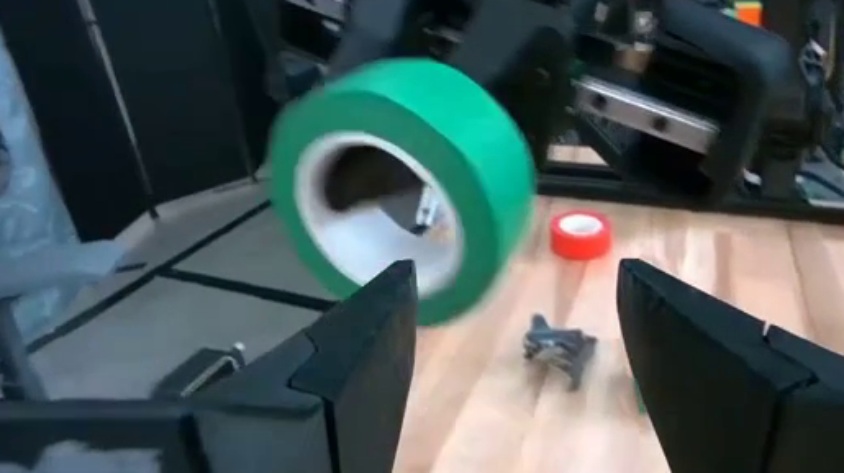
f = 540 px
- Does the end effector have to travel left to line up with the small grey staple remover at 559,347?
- No.
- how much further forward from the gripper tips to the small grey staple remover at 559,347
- 0.234m.
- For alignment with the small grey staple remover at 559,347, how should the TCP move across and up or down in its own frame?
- Right 0.049m / down 0.186m.
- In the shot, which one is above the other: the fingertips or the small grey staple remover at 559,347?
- The fingertips.
